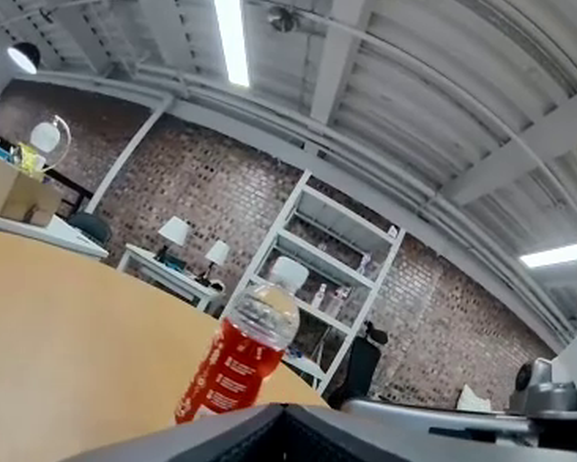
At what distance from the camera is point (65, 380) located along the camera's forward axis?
0.534ft

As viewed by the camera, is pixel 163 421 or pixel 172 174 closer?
pixel 163 421

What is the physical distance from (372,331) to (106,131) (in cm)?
415.0

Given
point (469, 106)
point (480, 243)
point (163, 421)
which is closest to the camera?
point (163, 421)

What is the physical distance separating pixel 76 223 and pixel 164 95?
6.515 ft

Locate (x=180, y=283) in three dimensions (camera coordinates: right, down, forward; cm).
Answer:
(-78.7, 35.7, 159.7)

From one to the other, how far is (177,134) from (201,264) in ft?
5.570

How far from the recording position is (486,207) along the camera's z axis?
233.7cm

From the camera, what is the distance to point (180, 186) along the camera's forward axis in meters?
2.626

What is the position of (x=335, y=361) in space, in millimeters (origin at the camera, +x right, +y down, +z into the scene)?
(375, 1000, 1635)

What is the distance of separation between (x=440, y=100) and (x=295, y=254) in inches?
75.46

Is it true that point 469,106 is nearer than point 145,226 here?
Yes

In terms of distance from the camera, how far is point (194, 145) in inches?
109.87

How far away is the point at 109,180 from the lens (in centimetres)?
246.9

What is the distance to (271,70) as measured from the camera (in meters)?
2.443

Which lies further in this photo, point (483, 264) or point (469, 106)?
point (483, 264)

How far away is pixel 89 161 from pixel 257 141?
2302 mm

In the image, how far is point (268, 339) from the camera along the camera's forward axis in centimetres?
17.0

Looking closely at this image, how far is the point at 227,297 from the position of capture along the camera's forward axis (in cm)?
231.9

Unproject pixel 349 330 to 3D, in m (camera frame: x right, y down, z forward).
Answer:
(0.483, 0.757, 1.705)

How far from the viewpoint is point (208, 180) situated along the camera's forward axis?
267.3 cm

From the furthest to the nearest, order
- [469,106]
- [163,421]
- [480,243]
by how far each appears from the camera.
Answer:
[480,243] → [469,106] → [163,421]

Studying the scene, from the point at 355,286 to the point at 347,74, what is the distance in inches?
74.98
